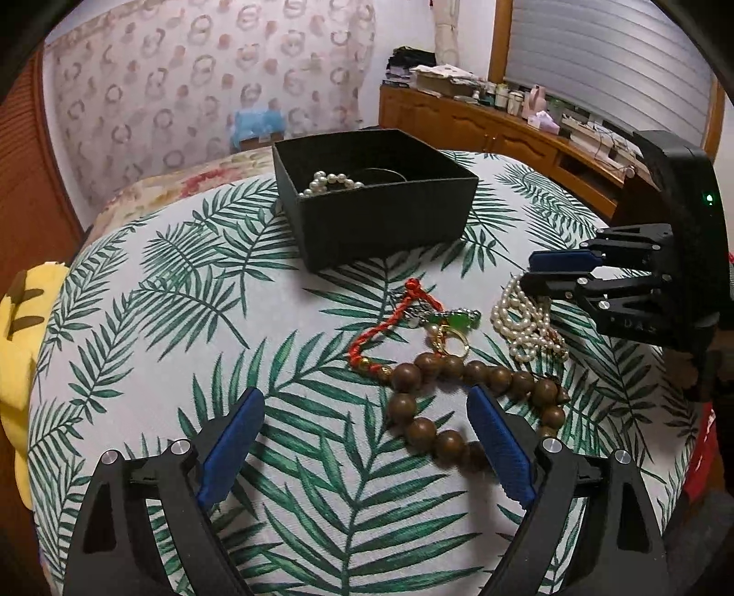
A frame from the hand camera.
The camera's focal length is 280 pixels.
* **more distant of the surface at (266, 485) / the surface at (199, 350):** The surface at (199, 350).
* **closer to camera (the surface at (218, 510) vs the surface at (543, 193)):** The surface at (218, 510).
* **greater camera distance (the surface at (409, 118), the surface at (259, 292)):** The surface at (409, 118).
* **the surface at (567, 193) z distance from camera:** 32.5 cm.
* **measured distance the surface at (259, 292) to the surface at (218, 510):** 13.0 cm.
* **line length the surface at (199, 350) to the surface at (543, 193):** 42.1 cm.
